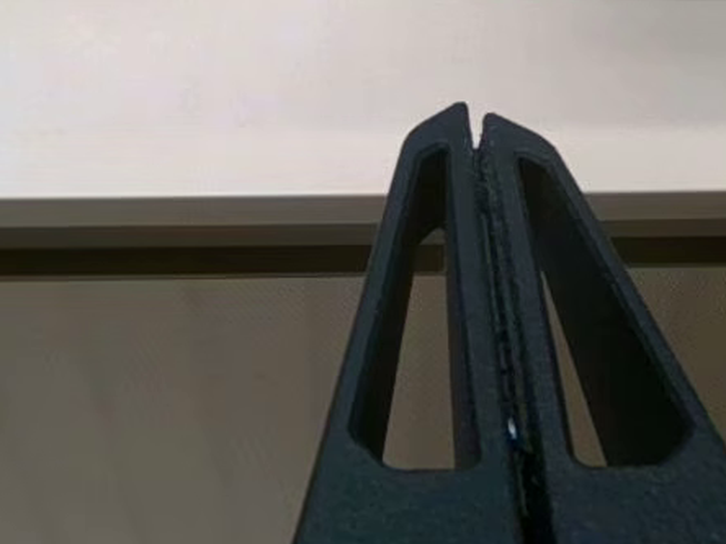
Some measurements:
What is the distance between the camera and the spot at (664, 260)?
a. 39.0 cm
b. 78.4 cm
a
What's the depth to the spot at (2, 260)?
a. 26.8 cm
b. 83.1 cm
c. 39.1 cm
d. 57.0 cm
c
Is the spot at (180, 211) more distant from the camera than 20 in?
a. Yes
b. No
b
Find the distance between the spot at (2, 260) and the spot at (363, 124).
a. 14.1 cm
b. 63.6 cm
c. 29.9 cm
a
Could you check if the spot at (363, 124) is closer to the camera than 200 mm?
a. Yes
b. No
b
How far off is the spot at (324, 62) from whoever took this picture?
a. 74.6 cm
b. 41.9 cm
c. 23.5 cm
b
